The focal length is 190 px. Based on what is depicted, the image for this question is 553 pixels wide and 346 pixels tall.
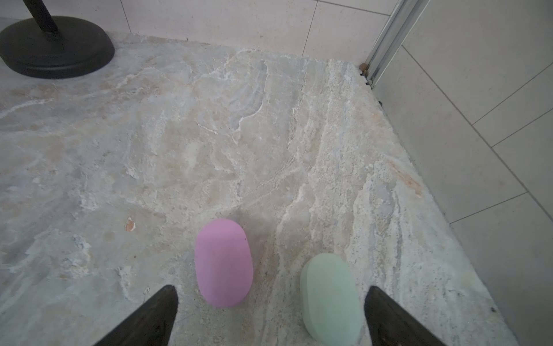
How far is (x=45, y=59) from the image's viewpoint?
0.748 ft

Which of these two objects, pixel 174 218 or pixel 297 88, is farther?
pixel 297 88

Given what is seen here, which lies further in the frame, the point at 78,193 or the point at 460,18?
the point at 460,18

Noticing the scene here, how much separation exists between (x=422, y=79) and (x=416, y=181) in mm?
191

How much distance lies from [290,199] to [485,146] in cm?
26.9

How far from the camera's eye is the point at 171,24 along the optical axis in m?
0.331

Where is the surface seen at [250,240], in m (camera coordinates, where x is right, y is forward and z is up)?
(-0.015, 0.180, -0.046)

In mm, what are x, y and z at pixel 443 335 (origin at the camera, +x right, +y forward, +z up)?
(156, 168, -120)

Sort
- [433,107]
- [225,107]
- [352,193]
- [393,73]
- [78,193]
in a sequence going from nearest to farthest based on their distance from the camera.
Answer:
[78,193] < [352,193] < [225,107] < [433,107] < [393,73]

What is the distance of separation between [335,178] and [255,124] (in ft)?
0.399

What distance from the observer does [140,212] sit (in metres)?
0.175

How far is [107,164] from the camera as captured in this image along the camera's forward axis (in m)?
0.192

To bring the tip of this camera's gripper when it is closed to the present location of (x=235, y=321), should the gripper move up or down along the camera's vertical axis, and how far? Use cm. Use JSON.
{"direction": "down", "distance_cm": 4.5}

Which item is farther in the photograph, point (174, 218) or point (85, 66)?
point (85, 66)

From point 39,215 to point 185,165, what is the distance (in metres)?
0.119

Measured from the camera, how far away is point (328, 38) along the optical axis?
0.374 m

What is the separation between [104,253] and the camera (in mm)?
154

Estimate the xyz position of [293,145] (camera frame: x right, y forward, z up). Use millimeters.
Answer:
(34, 248, 49)

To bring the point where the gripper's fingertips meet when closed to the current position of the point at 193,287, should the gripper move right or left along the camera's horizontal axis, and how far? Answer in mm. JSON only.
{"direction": "left", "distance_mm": 56}

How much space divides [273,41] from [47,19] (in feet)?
1.030

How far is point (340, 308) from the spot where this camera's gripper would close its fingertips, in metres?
0.082

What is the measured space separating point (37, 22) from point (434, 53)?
0.544 metres

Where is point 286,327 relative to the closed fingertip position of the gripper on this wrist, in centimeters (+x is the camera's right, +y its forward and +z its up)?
(1.7, 5.7, -5.2)

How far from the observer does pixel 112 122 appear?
21.8 cm

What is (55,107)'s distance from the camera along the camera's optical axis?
215 millimetres

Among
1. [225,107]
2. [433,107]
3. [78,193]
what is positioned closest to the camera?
[78,193]

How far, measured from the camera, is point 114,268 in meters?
0.151
